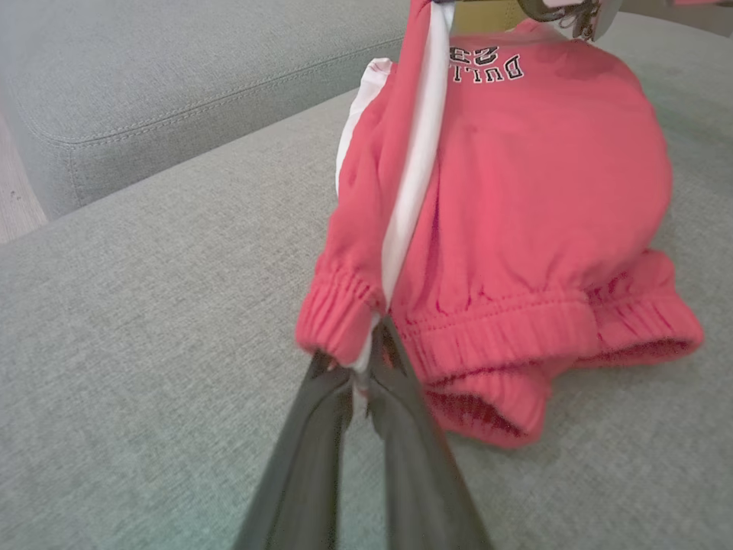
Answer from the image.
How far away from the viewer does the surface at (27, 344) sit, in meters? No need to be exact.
It's roughly 0.14 meters from the lens.
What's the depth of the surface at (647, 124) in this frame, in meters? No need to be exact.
That's 0.17 meters.
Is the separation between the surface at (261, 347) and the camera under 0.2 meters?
Yes.
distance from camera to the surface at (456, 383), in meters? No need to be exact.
It's about 0.10 meters away.
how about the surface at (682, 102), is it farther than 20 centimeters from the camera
Yes.
